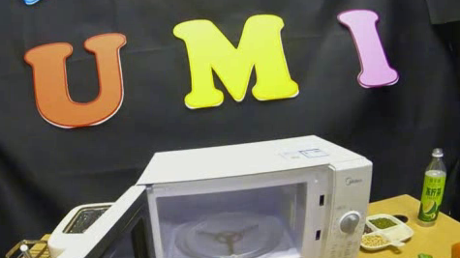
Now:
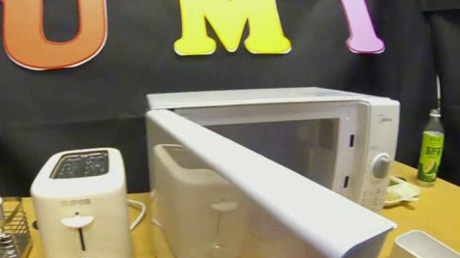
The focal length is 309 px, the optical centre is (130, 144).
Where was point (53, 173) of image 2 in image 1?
[69, 225]
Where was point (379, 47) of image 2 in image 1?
[392, 78]
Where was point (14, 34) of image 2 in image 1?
[43, 96]
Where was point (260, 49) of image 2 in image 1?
[268, 96]
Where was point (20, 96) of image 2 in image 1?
[54, 149]
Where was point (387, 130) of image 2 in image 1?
[356, 191]
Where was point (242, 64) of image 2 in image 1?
[251, 111]
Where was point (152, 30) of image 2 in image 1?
[164, 86]
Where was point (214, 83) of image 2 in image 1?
[224, 134]
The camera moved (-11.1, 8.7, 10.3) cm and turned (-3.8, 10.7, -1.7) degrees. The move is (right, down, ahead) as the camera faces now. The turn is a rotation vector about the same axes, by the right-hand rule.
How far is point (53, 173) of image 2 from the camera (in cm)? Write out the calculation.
In image 1: (69, 225)
Lens distortion: too large to triangulate
Depth by eye ~ 40.9 cm
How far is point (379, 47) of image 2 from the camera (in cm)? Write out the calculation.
In image 1: (392, 78)
Lens distortion: too large to triangulate
Depth by eye ~ 72.8 cm
